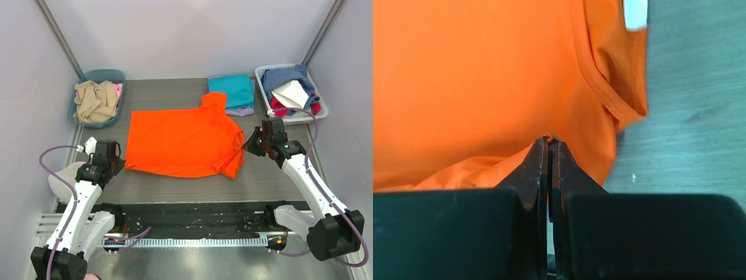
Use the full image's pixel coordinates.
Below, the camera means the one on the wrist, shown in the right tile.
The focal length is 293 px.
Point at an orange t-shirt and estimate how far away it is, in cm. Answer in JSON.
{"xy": [468, 45], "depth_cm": 29.5}
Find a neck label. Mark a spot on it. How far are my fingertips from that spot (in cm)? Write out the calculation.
Where the fingertips would meet: pixel (552, 147), depth ≈ 14.9 cm
Neck label: pixel (635, 11), depth ≈ 22.4 cm
Ahead = object depth − fingertip depth = 22.4 − 14.9 = 7.5 cm
Right of the fingertips ≈ 6.3 cm
Down from the fingertips ≈ -9.6 cm
Total distance = √(ahead² + right² + down²) = √(7.5² + 6.3² + (-9.6)²) = 13.7 cm
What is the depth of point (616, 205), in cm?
3.4
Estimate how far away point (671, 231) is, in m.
0.03
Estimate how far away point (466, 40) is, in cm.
29.5
